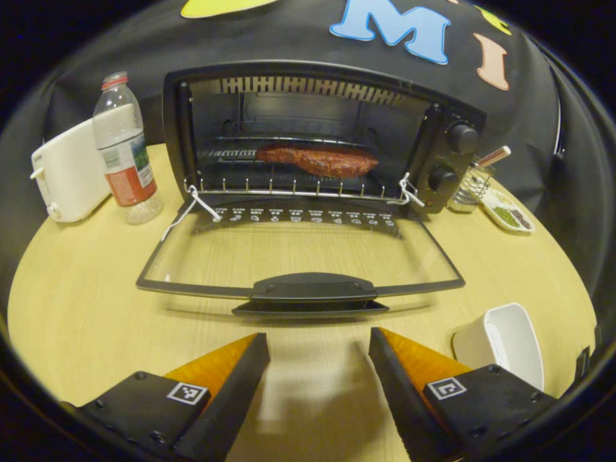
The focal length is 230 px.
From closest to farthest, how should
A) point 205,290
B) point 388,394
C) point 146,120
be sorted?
1. point 388,394
2. point 205,290
3. point 146,120

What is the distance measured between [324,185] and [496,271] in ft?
0.852

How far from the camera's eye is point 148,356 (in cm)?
11.6

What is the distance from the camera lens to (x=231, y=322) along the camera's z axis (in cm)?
15.7

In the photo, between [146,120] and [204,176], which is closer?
[204,176]

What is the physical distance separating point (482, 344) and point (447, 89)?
252mm

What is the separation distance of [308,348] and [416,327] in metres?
0.093

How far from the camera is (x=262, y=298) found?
5.21 inches

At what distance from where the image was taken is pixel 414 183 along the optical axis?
0.761ft

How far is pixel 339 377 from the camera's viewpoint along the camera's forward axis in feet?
0.409

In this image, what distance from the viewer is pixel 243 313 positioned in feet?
0.450

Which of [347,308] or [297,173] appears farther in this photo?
[297,173]

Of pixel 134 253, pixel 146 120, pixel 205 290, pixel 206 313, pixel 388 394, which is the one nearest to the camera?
pixel 388 394

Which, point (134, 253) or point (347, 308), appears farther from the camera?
point (134, 253)

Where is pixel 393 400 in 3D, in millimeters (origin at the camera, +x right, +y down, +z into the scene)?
(41, 93, 73)

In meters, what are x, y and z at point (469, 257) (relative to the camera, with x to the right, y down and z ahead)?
(0.204, 0.037, 0.229)

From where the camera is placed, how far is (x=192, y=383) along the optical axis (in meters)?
0.069

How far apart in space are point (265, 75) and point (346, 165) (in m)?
0.146

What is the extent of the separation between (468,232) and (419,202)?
119 mm

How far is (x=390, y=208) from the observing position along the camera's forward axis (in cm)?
26.5

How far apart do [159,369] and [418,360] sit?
0.177 m

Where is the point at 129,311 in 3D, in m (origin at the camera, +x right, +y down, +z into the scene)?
(-0.169, 0.084, 0.148)

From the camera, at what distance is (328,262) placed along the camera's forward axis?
205 millimetres
